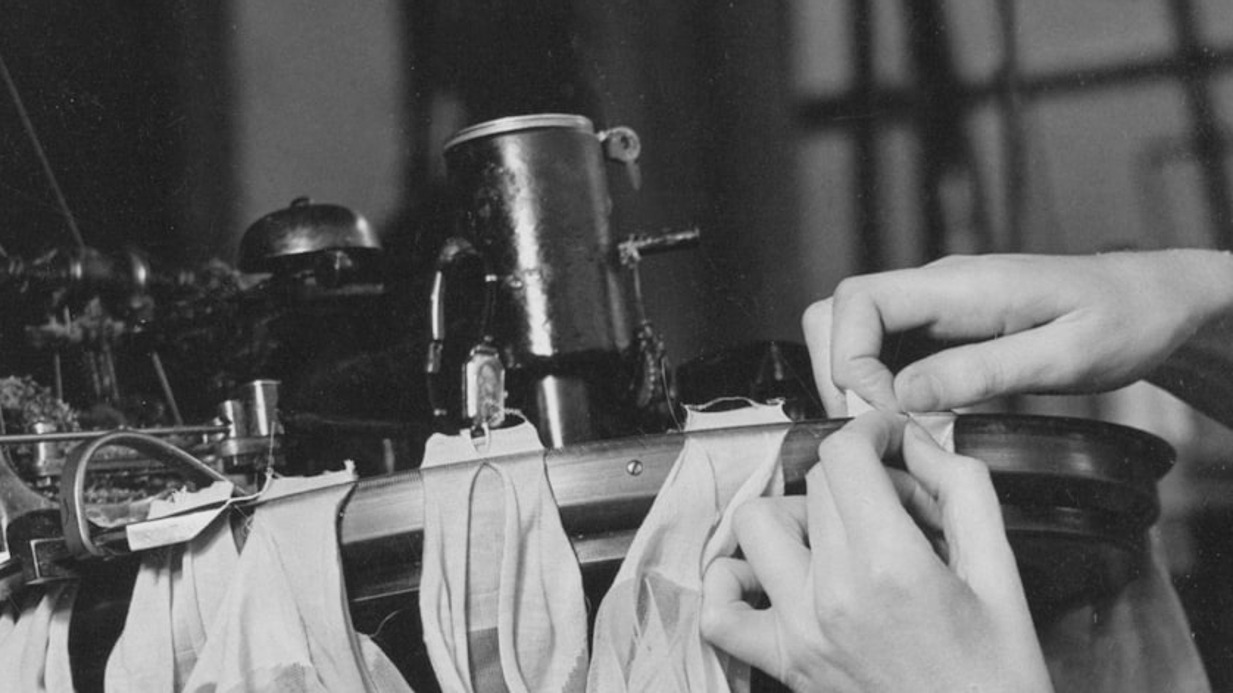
what length is the cylindrical canister at pixel column 545, row 247
A. 5 inches B. 2 inches C. 17 inches D. 9 inches
-> A
Is the breadth of the cylindrical canister at pixel column 545, row 247 smaller than 1 inch?
A. No B. Yes
-> A
